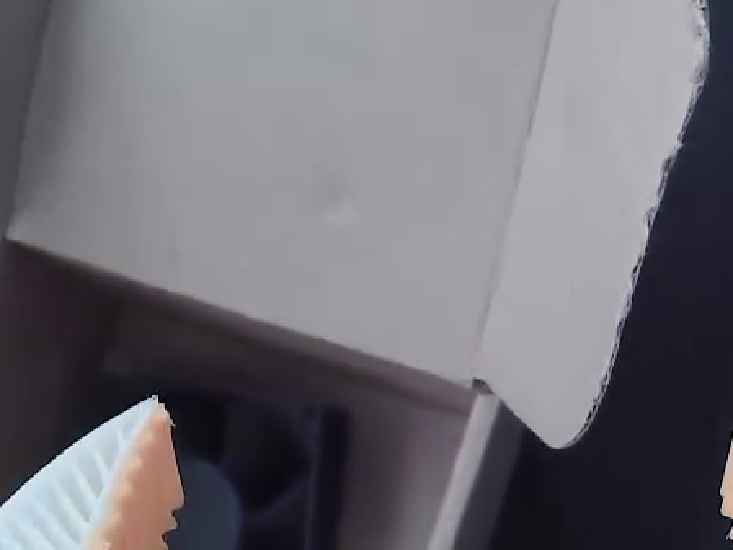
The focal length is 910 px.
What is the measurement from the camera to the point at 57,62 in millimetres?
258

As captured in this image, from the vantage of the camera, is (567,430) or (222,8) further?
(222,8)

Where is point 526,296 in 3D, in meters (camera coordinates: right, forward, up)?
(0.034, 0.189, -0.004)

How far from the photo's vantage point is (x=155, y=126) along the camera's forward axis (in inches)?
9.77

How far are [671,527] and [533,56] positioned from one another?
0.551 ft

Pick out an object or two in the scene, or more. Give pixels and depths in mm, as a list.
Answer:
- box (217, 363): 335 mm
- fan (242, 519): 291 mm
- upright lid (317, 121): 231 mm

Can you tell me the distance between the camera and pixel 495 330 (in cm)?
21.0

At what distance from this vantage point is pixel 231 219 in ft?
0.797

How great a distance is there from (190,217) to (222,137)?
24 millimetres

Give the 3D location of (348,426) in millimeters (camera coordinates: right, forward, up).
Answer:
(-7, 316, -54)

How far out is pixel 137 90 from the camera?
9.81 inches

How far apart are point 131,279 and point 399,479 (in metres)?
0.117

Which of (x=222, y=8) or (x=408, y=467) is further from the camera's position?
(x=408, y=467)

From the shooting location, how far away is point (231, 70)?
0.782ft

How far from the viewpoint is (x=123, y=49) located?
0.250m

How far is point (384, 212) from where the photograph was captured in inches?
8.95

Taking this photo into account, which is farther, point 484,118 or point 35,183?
point 35,183

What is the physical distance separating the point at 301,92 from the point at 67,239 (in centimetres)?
9.0
